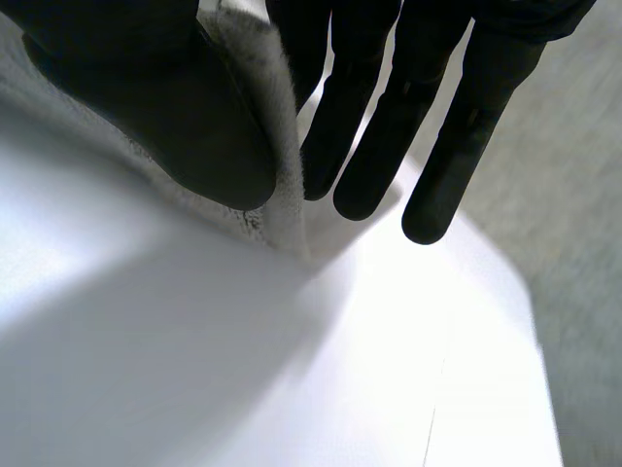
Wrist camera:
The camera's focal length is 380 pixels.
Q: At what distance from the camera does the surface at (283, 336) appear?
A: 198 mm
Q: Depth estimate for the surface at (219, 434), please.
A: 148 mm
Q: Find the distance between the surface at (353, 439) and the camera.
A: 188 mm
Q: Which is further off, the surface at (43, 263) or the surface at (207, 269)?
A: the surface at (207, 269)
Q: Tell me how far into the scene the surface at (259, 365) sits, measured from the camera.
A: 179 mm
